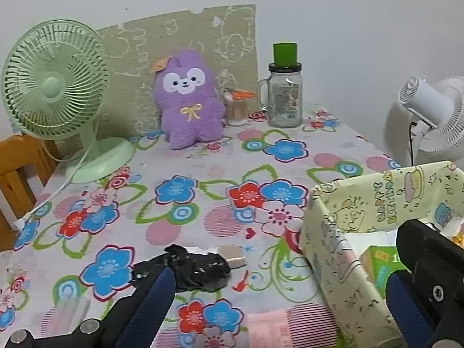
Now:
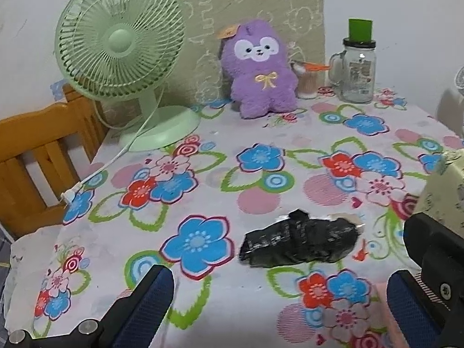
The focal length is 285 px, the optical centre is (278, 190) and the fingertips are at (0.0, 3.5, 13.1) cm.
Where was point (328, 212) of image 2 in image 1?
[219, 243]
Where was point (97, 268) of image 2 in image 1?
[34, 289]
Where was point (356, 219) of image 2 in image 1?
[236, 252]
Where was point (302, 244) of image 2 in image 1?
[178, 276]
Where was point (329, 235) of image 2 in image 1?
[195, 269]
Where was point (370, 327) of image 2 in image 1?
out of view
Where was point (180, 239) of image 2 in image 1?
[96, 266]
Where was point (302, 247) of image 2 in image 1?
[178, 278]
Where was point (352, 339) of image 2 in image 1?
out of view
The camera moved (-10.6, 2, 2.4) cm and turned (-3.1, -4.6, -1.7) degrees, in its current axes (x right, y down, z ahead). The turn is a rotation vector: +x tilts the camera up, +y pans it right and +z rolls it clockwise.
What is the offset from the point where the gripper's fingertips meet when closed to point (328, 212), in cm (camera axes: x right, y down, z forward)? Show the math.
Same point in image 1: (219, 243)
Lens distortion: small
With the camera's turn undone = (219, 243) rotated by (3.1, 4.6, 1.7) degrees = (242, 225)
Parallax in x = 242 - 328 = -86 px
Pixels from centre = 242 - 278 = -36 px
Depth = (focal length * move right - pixels from centre * move ahead) / parallax = (285 * (-10.6) - (-36) * 2.4) / (-86) = (-3021 - (-86.4)) / (-86) = -2934.6 / (-86) = 34.1 cm
Right of the camera = (x - centre x) * depth / focal length = (328 - 278) * 34.1 / 285 = 6.0 cm
Down from the camera = (y - centre y) * depth / focal length = (212 - 190) * 34.1 / 285 = 2.6 cm
Offset = (right, down, depth) - fingertips = (6.0, 2.6, 34.1) - (0.0, 3.5, 13.1) = (6.0, -0.9, 21.0) cm
Between the fingers? no
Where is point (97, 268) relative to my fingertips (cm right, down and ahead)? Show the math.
Same point in image 1: (34, 289)
Lens distortion: too large to triangulate
Depth: about 27.5 cm
Right of the camera: about -21.3 cm
Down from the camera: about 9.2 cm
Offset = (right, down, depth) - fingertips = (-21.3, 9.2, 27.5) - (0.0, 3.5, 13.1) = (-21.3, 5.7, 14.4) cm
Between the fingers? no
